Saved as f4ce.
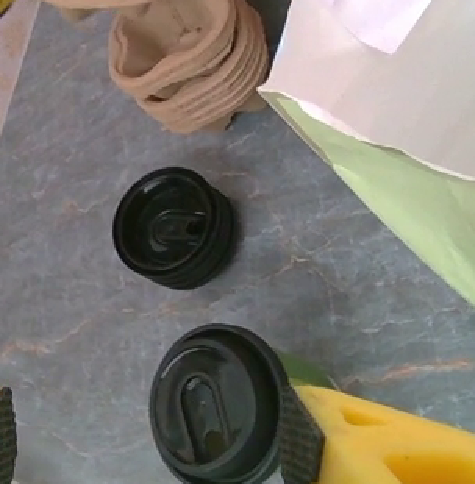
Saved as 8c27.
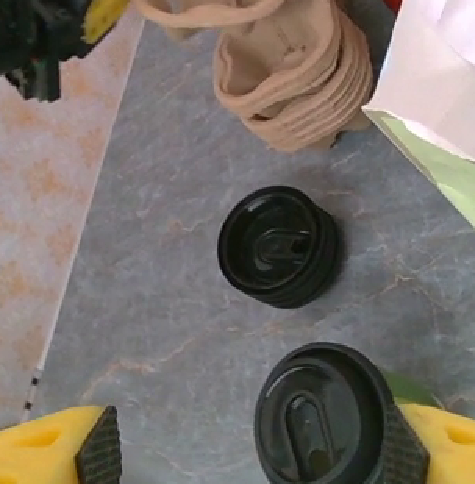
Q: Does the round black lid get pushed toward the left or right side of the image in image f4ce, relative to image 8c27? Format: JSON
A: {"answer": "left"}
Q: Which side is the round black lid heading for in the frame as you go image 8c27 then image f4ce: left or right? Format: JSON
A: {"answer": "left"}
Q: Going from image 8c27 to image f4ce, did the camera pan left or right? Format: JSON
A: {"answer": "right"}
